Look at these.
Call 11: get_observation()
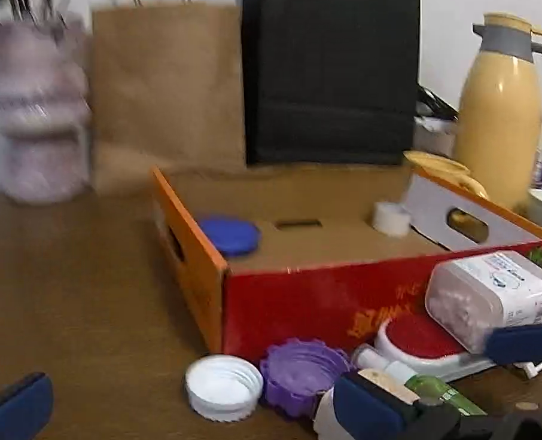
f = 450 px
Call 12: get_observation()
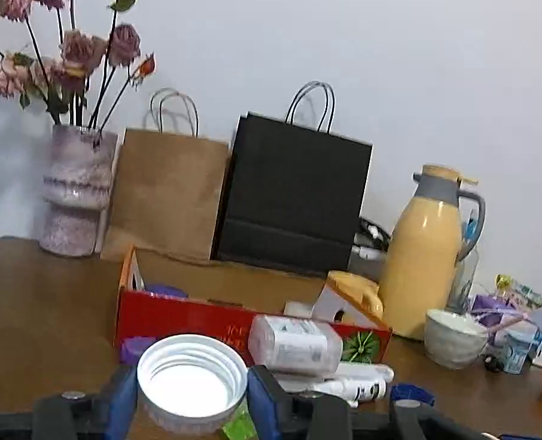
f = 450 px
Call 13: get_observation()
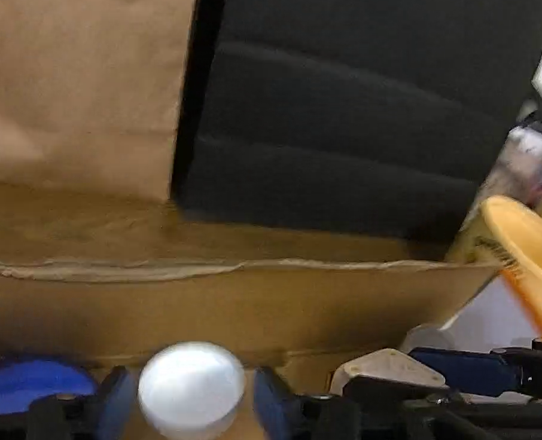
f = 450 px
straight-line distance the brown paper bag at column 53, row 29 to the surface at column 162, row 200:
142 millimeters
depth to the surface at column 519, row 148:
353 millimeters
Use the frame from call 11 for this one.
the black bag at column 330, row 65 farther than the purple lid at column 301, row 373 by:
352 millimeters
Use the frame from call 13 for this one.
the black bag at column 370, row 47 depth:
267 millimeters
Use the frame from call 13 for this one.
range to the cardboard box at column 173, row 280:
170 millimeters
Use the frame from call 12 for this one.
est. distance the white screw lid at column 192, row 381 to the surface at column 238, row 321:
328 millimeters
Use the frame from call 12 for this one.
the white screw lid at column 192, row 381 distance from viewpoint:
145 millimeters
